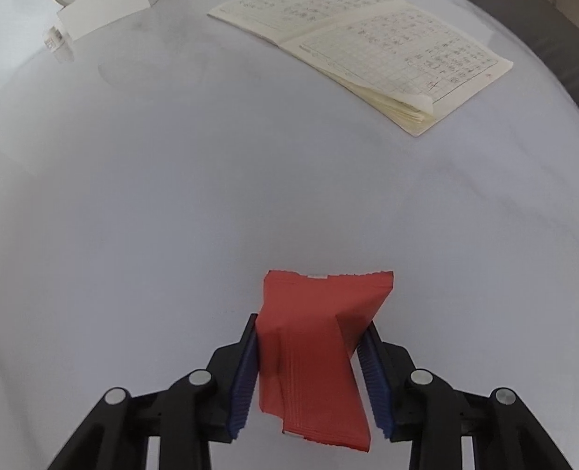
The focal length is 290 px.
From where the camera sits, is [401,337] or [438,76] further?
[438,76]

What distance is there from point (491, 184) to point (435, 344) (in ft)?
0.354

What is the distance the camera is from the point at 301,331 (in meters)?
0.087

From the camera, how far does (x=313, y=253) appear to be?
14.1 centimetres

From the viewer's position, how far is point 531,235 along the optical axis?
134mm

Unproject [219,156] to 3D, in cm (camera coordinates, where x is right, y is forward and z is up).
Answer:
(-4.2, 16.6, 4.7)

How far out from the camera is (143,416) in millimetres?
62

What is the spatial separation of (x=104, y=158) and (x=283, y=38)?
0.173 meters

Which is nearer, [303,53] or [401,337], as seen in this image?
[401,337]

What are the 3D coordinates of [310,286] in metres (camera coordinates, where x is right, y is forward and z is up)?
(0.007, 0.096, -0.017)

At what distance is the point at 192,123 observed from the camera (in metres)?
0.179

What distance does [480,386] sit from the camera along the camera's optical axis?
0.360 ft

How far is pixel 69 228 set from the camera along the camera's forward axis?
0.529ft

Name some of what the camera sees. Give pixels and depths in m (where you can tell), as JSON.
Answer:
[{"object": "open notebook", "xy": [374, 55], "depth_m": 0.190}, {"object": "red snack wrapper", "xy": [314, 349], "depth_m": 0.086}, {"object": "white box", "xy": [104, 9]}, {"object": "white table", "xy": [173, 232], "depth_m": 0.152}]

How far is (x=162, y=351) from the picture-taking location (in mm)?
130

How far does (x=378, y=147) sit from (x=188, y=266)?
0.127m

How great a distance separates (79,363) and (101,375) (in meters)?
0.021

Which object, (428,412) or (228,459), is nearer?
(428,412)
